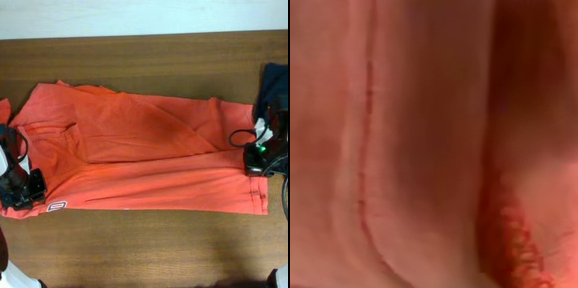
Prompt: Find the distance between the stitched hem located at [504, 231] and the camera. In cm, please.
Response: 8.0 cm.

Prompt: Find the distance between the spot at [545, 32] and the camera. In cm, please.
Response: 6.6 cm.

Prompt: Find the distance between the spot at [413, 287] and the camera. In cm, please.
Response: 8.6 cm.

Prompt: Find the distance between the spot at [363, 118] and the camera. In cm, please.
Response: 7.5 cm.

